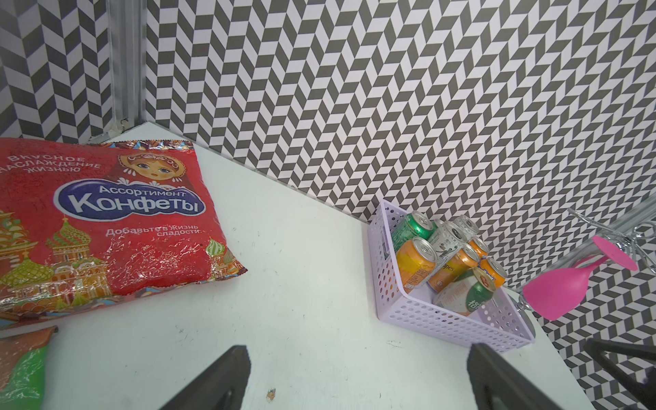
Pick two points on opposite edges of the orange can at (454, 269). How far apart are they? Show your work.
Physical size ≈ 12.1 cm
Edges: (434, 290), (474, 250)
Apparent size = sqrt((474 - 434)^2 + (290 - 250)^2) = 57 px
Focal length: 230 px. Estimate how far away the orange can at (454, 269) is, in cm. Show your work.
Depth = focal length * physical size / apparent size = 230 * 12.1 / 57 = 48.8 cm
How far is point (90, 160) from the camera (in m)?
0.29
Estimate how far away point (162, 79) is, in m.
0.42
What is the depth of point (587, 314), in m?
0.69
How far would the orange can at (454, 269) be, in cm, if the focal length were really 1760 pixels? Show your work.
Depth = focal length * physical size / apparent size = 1760 * 12.1 / 57 = 373.6 cm
